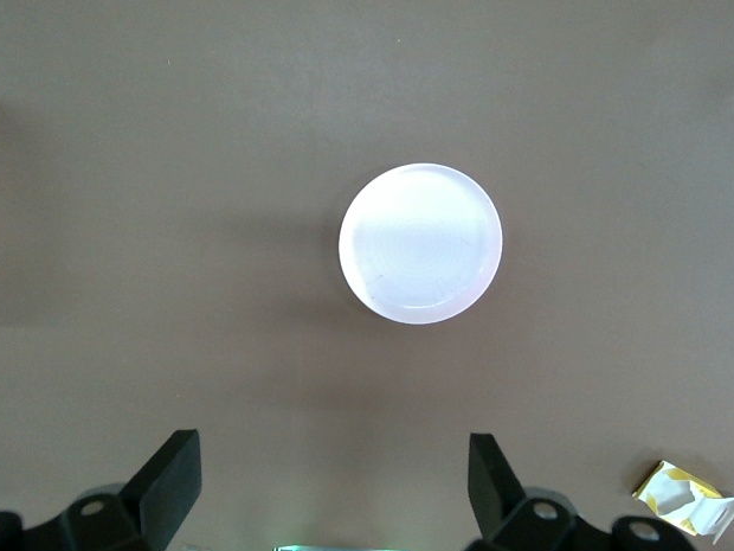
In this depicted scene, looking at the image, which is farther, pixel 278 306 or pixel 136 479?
pixel 278 306

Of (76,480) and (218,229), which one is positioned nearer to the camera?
(218,229)

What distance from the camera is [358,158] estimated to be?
1.665ft

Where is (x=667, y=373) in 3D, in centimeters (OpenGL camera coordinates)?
(39.3, -12.9, -59.2)

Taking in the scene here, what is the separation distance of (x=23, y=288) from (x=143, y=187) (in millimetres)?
194

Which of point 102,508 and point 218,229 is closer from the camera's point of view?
point 102,508

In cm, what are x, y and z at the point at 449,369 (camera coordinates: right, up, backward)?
(10.4, -11.8, -58.0)

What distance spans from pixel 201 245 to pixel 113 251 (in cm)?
10.3

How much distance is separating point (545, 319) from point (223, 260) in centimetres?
39.6

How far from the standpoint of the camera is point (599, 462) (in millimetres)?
626

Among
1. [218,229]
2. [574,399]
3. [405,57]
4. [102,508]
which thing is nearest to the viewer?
[102,508]

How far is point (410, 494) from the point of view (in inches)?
24.80

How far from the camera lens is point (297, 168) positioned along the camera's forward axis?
1.669 ft

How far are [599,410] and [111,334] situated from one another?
630mm

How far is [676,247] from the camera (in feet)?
1.79

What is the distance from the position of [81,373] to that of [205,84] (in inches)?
15.03

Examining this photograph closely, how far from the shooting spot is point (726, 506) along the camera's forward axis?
24.45 inches

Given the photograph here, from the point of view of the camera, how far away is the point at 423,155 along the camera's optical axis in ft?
1.67

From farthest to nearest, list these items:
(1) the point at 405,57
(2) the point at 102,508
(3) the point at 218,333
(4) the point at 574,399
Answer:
1. (4) the point at 574,399
2. (3) the point at 218,333
3. (1) the point at 405,57
4. (2) the point at 102,508

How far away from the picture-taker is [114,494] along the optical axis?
115 mm

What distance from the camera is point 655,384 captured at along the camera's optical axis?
0.59 m

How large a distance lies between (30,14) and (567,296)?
2.165ft

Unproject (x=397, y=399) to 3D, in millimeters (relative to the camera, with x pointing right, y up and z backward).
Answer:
(39, -160, -589)
